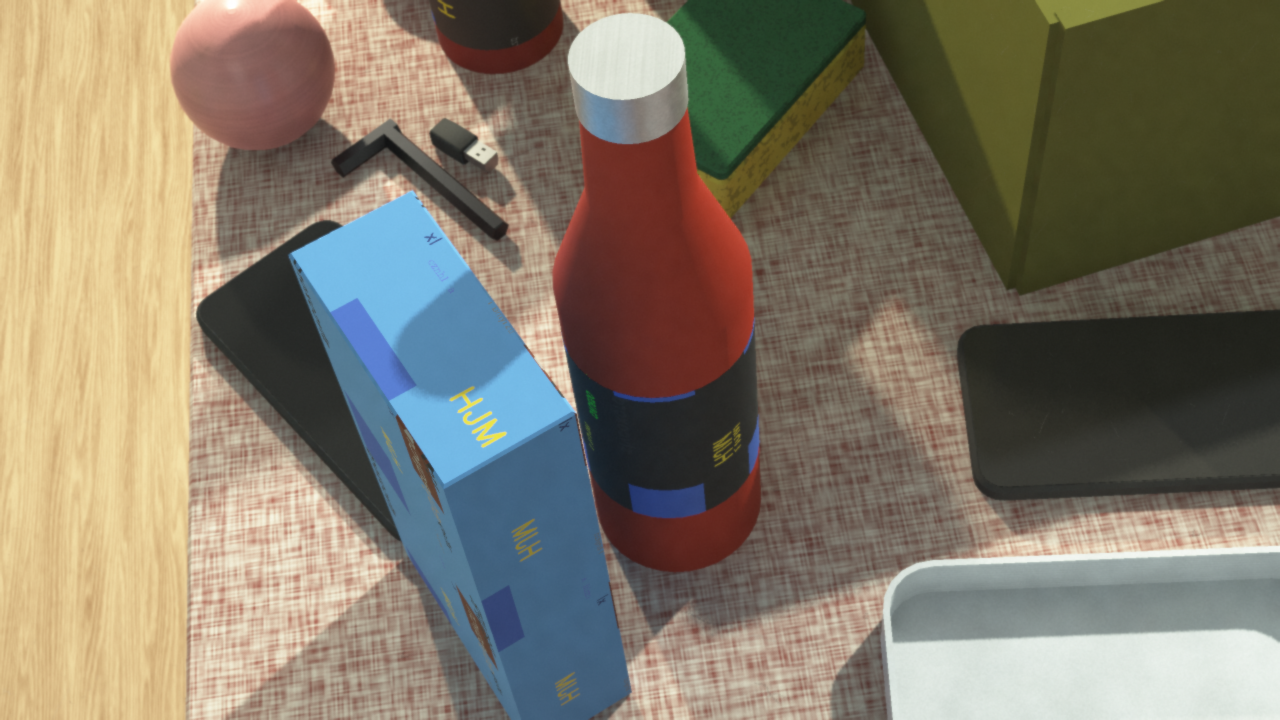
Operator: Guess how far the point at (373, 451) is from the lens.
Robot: 56.1 centimetres.
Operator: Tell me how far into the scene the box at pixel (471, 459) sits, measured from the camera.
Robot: 45.2 centimetres.
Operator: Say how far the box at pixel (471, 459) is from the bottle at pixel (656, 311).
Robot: 8.3 centimetres.
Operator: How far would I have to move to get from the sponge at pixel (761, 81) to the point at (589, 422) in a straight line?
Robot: 20.5 centimetres.
